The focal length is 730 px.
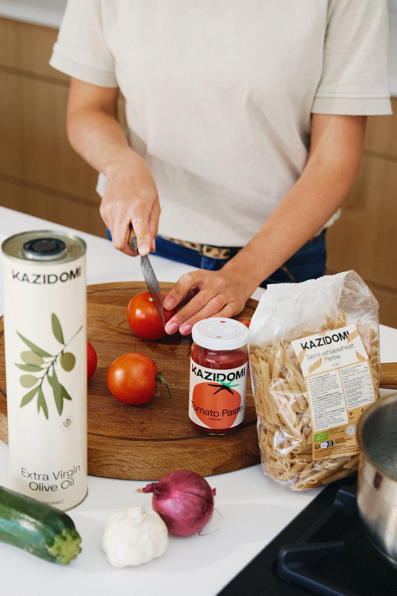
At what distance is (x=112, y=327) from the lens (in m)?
1.09

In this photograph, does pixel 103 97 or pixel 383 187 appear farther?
pixel 383 187

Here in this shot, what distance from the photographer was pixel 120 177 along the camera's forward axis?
1.21 m

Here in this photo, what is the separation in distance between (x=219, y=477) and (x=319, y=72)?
757 millimetres

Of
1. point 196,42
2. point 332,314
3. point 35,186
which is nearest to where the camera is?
point 332,314

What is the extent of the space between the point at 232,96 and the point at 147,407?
65 centimetres

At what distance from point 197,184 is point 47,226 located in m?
0.31

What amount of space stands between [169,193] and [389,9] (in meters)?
1.75

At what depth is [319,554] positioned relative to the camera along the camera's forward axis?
67 cm

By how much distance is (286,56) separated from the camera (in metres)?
1.25

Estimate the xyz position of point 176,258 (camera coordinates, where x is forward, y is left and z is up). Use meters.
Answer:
(1.46, 0.04, 0.08)

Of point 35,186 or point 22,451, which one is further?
point 35,186

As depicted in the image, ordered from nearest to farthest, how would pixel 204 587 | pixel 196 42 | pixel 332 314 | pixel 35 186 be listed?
pixel 204 587
pixel 332 314
pixel 196 42
pixel 35 186

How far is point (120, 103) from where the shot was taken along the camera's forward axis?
2635 mm

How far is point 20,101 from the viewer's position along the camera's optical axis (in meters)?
2.97

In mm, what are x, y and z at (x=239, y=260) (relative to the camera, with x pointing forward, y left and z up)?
(1201, -66, 62)

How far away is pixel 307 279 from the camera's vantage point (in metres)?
1.48

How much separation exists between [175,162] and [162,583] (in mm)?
904

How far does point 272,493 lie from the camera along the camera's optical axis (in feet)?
2.63

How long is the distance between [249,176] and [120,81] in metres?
0.31

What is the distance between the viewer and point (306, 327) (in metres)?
0.79

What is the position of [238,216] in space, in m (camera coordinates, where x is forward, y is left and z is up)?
(1.42, -0.08, 0.16)

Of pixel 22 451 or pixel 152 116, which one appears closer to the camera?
pixel 22 451
